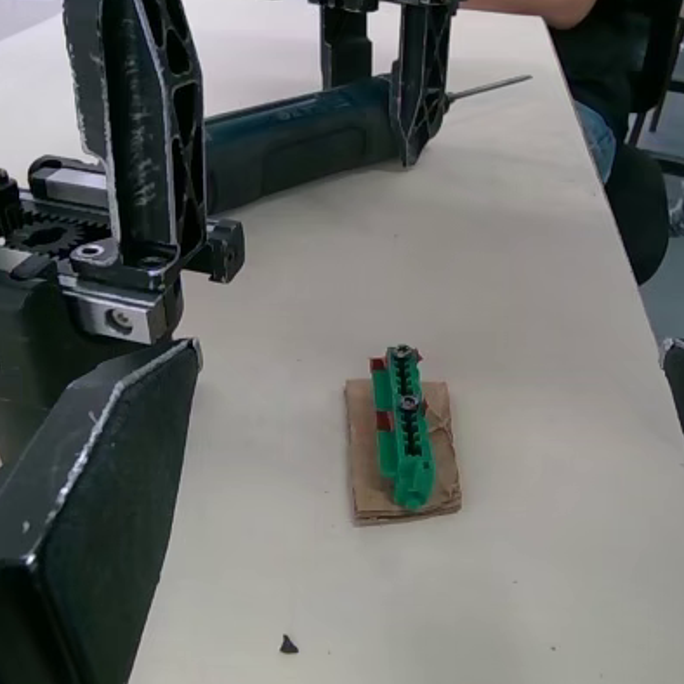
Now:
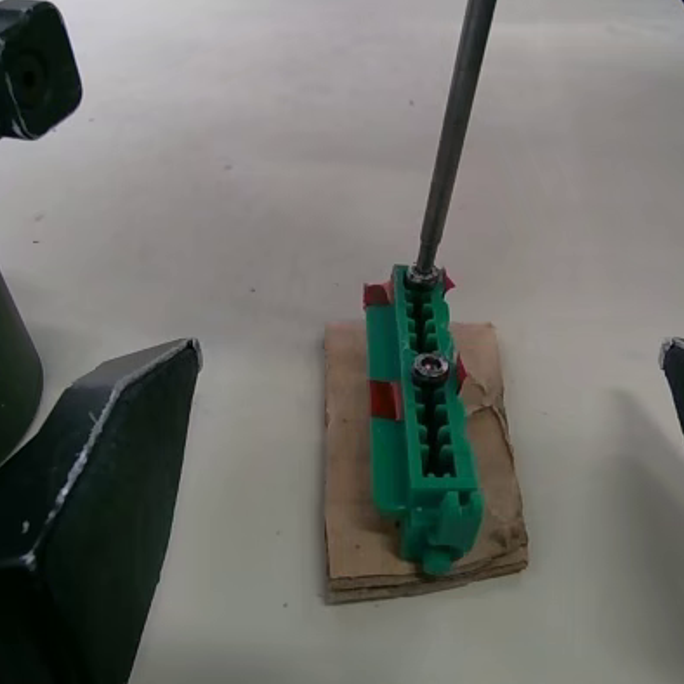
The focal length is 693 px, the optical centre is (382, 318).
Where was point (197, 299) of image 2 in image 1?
[264, 364]
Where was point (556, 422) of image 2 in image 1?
[481, 439]
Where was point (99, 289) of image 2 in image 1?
[202, 356]
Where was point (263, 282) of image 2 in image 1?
[304, 354]
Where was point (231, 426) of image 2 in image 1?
[293, 437]
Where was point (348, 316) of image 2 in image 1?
[360, 377]
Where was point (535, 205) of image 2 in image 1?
[476, 309]
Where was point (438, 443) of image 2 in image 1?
[413, 440]
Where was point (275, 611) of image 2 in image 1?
[325, 529]
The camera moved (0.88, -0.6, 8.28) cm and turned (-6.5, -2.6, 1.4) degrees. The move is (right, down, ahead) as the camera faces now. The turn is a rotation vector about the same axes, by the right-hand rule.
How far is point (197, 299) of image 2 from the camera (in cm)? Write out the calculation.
Same point in image 1: (264, 364)
Lens distortion: small
With the camera's turn undone = (264, 364) rotated by (6.5, 2.6, -1.4) degrees = (296, 288)
Disparity in x = 296 − 197 = 99 px
Pixels from centre = 296 − 382 = -86 px
Depth = (focal length × move right − pixels from centre × move ahead) ÷ disparity = (693 × 0.88 − (-86) × 8.28) ÷ 99 = (609.84 − (-712.08)) ÷ 99 = 1321.92 ÷ 99 = 13.4 cm
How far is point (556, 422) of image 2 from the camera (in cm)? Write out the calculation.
Same point in image 1: (481, 439)
Lens distortion: small
With the camera's turn undone = (481, 439) rotated by (6.5, 2.6, -1.4) degrees = (514, 357)
Disparity in y = 357 − 422 = -65 px
Pixels from centre = 357 − 318 = 39 px
Depth = (focal length × move down − pixels from centre × move ahead) ÷ disparity = (693 × (-0.6) − 39 × 8.28) ÷ (-65) = (-415.8 − 322.92) ÷ (-65) = -738.72 ÷ (-65) = 11.4 cm
